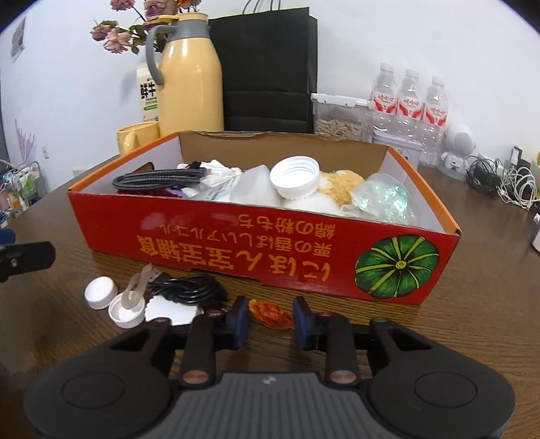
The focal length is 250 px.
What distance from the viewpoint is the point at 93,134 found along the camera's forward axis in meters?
0.83

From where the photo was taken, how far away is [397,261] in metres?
0.15

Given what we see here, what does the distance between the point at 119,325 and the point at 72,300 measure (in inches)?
2.70

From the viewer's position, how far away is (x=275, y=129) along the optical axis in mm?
515

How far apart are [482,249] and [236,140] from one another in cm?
38.1

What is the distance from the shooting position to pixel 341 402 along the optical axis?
0.05 m

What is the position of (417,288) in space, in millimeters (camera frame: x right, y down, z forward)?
(109, 33, 162)

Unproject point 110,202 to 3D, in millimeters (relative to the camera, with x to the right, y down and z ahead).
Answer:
(-128, -33, 169)

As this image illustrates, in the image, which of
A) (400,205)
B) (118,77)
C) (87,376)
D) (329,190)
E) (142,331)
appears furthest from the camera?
(118,77)

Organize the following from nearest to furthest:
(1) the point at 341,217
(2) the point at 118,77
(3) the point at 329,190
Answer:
1. (1) the point at 341,217
2. (3) the point at 329,190
3. (2) the point at 118,77

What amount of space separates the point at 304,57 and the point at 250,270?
0.46m

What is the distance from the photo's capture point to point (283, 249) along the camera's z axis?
0.538 ft

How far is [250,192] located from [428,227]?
0.464ft

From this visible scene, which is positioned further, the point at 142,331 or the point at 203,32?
the point at 203,32

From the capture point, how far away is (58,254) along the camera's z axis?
0.22 m

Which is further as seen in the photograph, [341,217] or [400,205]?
[400,205]

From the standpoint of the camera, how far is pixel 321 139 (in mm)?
326

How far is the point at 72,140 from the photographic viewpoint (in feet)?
2.93

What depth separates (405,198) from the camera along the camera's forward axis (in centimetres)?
17.6

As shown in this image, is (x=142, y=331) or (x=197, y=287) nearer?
(x=142, y=331)

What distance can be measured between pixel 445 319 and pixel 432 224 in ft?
0.26

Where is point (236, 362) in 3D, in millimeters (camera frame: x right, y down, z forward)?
(-21, 73, 141)

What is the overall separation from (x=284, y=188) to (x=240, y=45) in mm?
476
